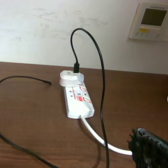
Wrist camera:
Looking through the camera, the wall thermostat at pixel 153,21 is about 600 mm away.
From the camera's viewpoint, the farther of the spot at pixel 30,142 and the socket at pixel 77,99 is the socket at pixel 77,99.
Looking through the camera, the spot at pixel 110,160 is about 287 mm away.
The camera is separated from the spot at pixel 94,83 by 545 mm.
Between the spot at pixel 33,58 and the spot at pixel 43,80, the one lying at greater depth is the spot at pixel 33,58.
The spot at pixel 36,92 sits 424 mm from the camera.
